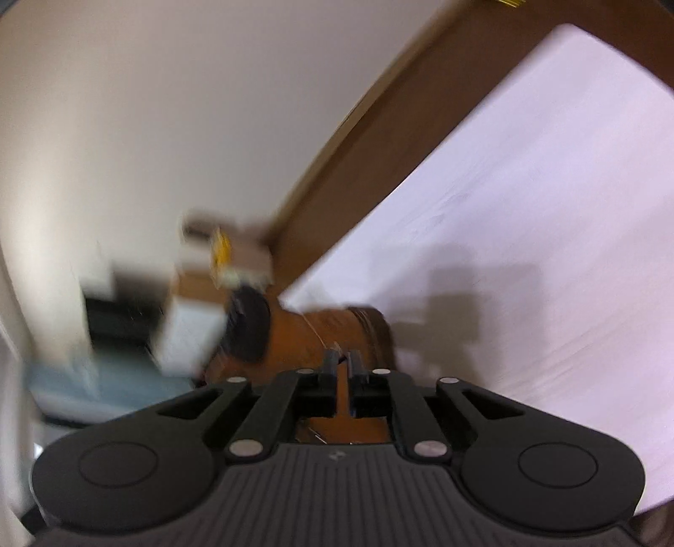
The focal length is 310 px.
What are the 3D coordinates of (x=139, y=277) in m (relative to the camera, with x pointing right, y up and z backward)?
(-1.699, 0.094, -2.315)

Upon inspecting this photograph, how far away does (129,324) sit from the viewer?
8.384 feet

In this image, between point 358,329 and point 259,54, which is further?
point 259,54

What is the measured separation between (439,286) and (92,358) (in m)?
3.794

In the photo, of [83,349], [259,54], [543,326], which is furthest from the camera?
[83,349]

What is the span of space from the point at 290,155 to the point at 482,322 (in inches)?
72.85

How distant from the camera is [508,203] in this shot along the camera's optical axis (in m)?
0.212

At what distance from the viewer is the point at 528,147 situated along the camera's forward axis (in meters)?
0.199

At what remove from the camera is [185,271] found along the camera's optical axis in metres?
2.334

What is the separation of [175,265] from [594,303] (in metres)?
2.652

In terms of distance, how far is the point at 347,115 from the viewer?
1.644 m

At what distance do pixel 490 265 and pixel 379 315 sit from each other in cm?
13.1

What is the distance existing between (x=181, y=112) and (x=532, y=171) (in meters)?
1.769

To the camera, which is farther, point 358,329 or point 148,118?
point 148,118

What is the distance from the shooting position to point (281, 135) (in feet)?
5.481

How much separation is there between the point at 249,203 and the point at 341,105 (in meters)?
0.904

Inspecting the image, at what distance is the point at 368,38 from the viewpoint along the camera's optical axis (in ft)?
4.082

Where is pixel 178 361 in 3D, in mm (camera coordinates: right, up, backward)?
(-1672, -775, -2953)

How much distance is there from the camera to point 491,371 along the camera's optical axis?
203 mm

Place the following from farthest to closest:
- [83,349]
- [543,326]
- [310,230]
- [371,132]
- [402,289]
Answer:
[83,349] → [310,230] → [371,132] → [402,289] → [543,326]

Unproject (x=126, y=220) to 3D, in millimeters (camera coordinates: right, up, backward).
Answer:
(-1498, 485, -1824)

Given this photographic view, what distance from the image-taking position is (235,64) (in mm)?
1228
